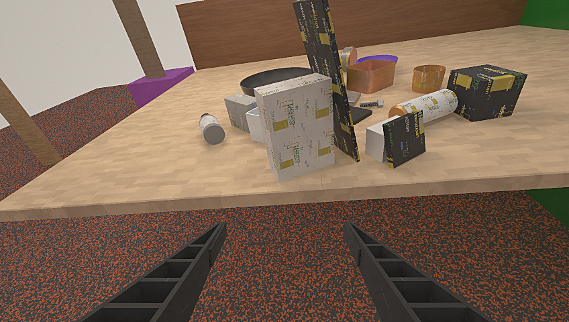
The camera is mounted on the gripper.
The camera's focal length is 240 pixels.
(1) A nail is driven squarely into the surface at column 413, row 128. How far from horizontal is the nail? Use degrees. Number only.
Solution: 15
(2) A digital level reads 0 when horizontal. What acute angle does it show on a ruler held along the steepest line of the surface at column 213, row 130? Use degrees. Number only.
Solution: 90
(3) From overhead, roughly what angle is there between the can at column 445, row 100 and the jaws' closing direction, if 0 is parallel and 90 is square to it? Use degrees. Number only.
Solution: 24
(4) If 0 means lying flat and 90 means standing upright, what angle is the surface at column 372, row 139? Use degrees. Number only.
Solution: 90
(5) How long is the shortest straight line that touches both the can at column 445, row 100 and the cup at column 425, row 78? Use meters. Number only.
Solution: 0.105
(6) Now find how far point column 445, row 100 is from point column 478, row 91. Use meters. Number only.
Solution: 0.052
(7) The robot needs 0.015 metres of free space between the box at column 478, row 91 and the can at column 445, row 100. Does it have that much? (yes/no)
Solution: No.
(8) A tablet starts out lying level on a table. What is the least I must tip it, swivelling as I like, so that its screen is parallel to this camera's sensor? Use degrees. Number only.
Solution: 57
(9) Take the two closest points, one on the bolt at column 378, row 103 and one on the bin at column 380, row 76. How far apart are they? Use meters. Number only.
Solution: 0.089
